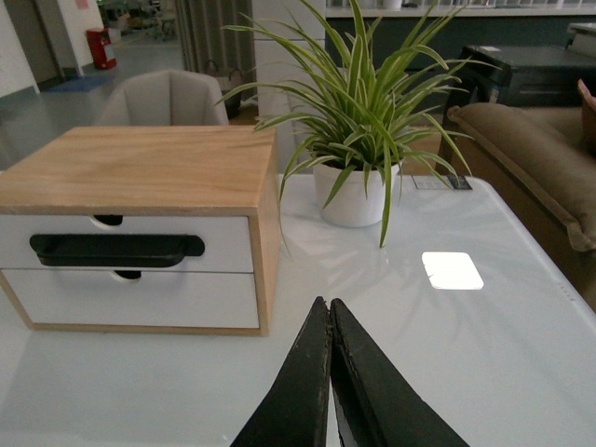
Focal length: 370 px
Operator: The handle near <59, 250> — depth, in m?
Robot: The handle near <59, 250> sits about 0.415 metres away.
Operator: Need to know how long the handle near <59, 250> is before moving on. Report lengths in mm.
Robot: It's about 191 millimetres long.
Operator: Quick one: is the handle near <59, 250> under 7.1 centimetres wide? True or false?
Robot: True.
